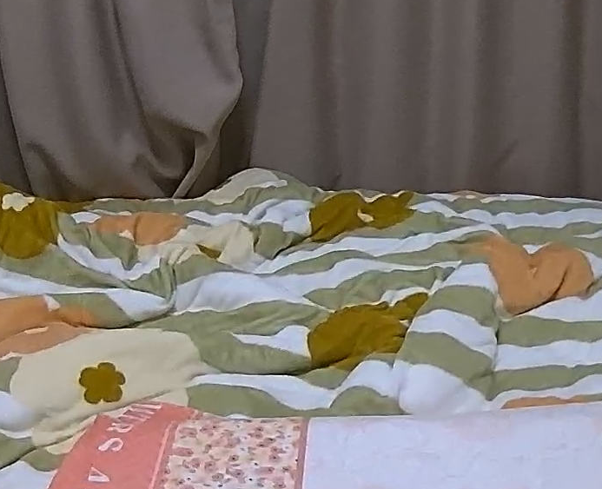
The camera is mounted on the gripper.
Q: Say which is more distant from the camera: the surface at 117,184 or the surface at 5,307.
A: The surface at 117,184.
Q: Work out how far the surface at 552,263 is from the surface at 371,425.
A: 0.695 metres.
Q: depth from camera for the surface at 552,263
A: 1.073 metres.
Q: How far does the surface at 466,326 sit from the surface at 79,22?
A: 1.081 metres.
Q: dist the surface at 5,307 to the surface at 117,184?
A: 0.567 metres.
Q: What's the z-distance of the surface at 79,22 from the camera?
A: 1.362 metres.
